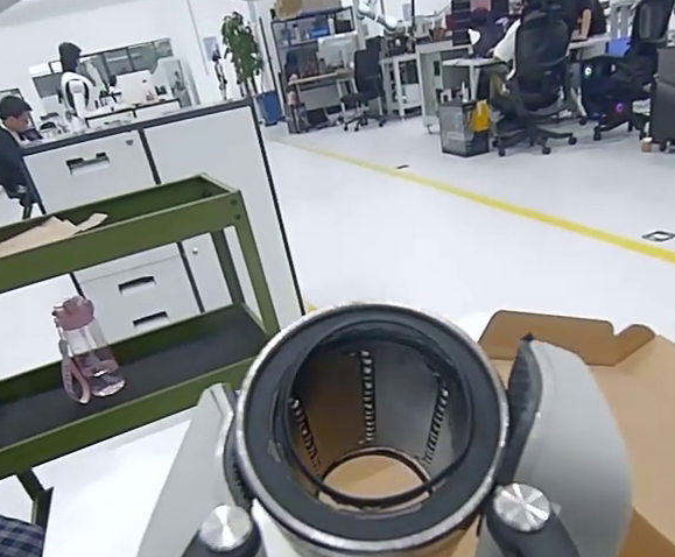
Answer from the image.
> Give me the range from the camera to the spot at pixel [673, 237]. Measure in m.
2.4 m
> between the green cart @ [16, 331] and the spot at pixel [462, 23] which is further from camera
The spot at pixel [462, 23]
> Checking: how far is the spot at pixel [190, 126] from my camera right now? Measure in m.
1.9 m
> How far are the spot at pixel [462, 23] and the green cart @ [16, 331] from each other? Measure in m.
4.0 m
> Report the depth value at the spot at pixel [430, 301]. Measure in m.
2.3 m
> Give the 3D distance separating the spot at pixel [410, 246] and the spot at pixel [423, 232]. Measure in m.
0.2 m
